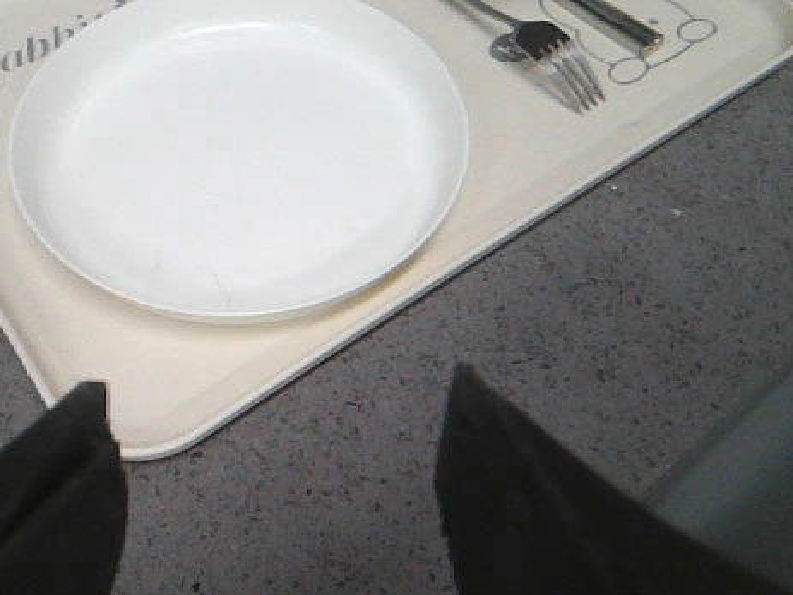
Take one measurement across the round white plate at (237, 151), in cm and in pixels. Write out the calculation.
True size ≈ 18.1 cm
Opposite edges: (11, 150), (466, 150)
Size in the image = 466 − 11 = 455 px
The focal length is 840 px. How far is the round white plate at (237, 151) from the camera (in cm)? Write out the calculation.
Depth = focal length × true size / size in the image = 840 × 18.1 / 455 = 33.4 cm
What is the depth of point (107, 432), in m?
0.108
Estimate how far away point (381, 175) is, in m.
0.343
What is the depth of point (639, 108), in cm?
36.8
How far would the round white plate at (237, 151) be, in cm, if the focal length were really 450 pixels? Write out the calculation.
Depth = focal length × true size / size in the image = 450 × 18.1 / 455 = 17.9 cm
